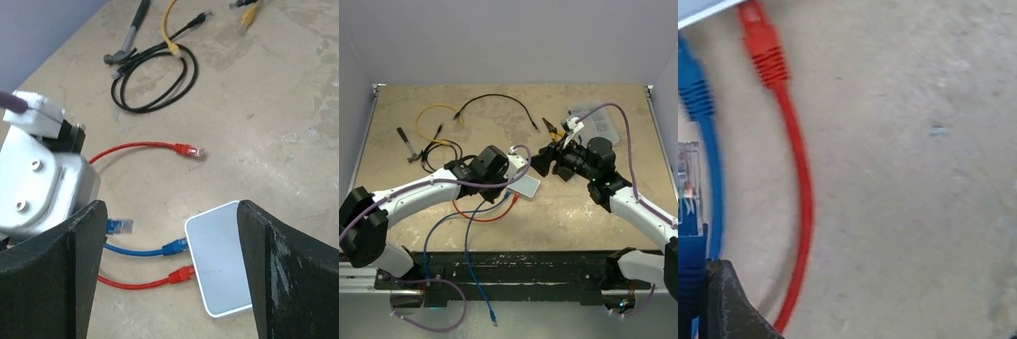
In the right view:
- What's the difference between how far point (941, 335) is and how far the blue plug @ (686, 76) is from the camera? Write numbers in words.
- Seventy-one millimetres
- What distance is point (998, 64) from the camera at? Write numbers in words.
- Two hundred twenty-five millimetres
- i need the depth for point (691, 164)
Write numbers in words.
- One hundred eleven millimetres
